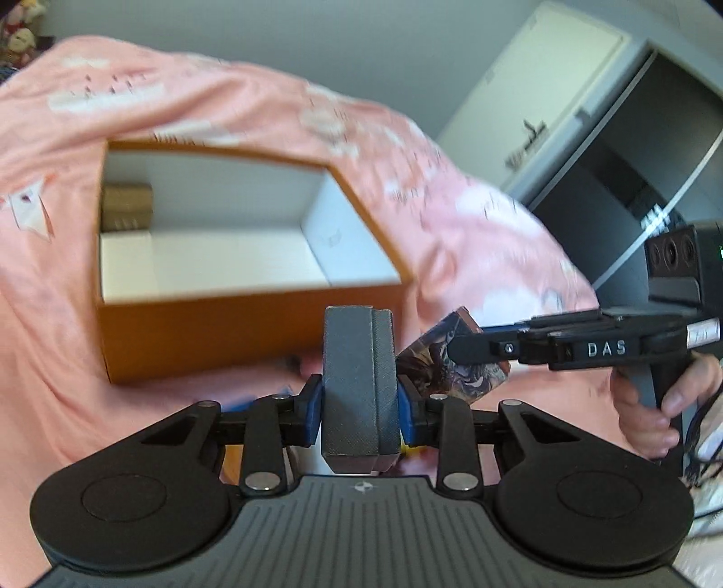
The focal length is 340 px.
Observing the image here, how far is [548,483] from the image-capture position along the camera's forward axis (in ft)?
0.174

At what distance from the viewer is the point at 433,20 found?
164.5cm

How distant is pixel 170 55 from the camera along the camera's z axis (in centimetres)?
62.3

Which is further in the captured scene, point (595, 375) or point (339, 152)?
point (339, 152)

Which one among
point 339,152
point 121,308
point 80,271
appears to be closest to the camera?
point 121,308

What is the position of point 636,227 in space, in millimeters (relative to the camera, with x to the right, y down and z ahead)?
(1638, -451, 1491)

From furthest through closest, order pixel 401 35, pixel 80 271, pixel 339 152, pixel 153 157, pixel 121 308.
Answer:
pixel 401 35 > pixel 339 152 > pixel 153 157 > pixel 80 271 > pixel 121 308

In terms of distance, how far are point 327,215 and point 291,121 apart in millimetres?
308

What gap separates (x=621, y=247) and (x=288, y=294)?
2120 mm

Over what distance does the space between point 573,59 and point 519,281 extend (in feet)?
7.733

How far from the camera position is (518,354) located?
0.565ft

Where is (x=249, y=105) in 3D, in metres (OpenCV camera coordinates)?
(-0.206, -0.357, 0.511)

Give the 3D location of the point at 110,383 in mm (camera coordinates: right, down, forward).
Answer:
(-204, 65, 209)

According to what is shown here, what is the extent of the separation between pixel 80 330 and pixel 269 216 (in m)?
0.299

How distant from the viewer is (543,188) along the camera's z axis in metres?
1.985

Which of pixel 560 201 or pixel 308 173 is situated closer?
pixel 308 173

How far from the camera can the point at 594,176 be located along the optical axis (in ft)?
5.544

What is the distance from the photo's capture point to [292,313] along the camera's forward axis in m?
0.269

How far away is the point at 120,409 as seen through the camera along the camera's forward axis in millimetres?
202

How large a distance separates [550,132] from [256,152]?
7.274ft

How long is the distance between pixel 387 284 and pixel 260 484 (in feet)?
0.872

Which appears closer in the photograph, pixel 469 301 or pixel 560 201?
pixel 469 301

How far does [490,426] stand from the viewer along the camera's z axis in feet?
0.294
